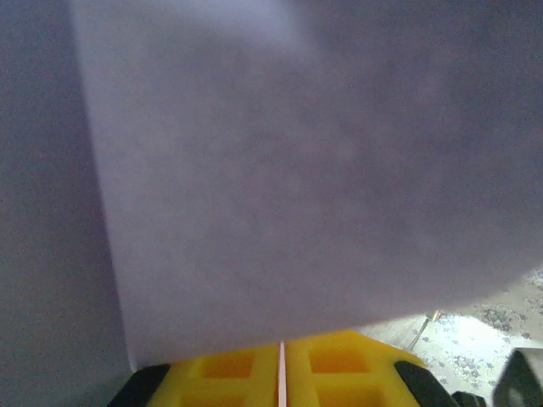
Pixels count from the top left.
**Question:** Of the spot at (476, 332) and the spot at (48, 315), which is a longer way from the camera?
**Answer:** the spot at (476, 332)

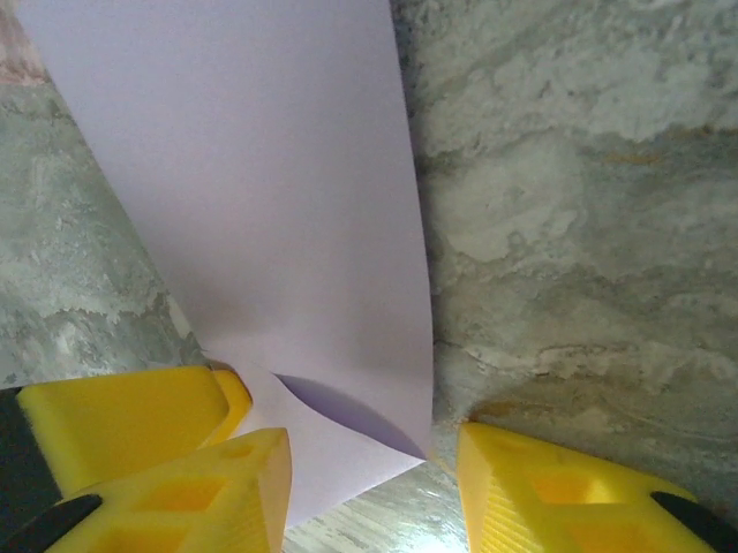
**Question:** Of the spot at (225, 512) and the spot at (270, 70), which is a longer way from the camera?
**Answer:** the spot at (270, 70)

